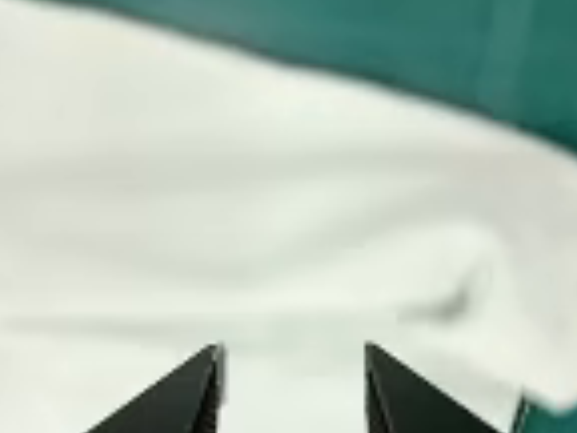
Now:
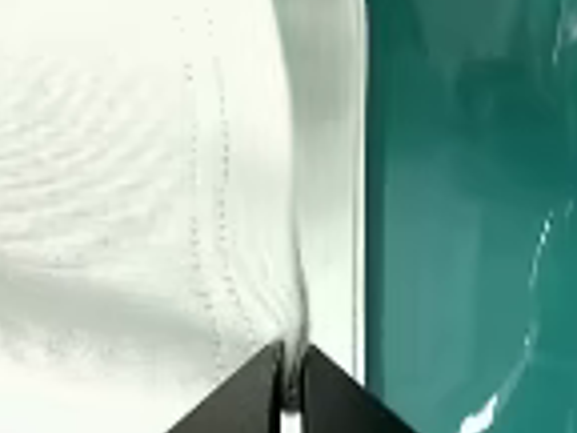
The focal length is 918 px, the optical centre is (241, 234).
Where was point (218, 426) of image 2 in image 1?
on the gripper
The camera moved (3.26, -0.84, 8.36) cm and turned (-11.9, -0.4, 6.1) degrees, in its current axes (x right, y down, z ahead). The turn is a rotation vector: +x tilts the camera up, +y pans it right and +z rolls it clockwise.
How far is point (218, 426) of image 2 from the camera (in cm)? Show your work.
Same point in image 1: it moves with the camera, so can't triangulate
Depth by eye ≈ 12.9 cm
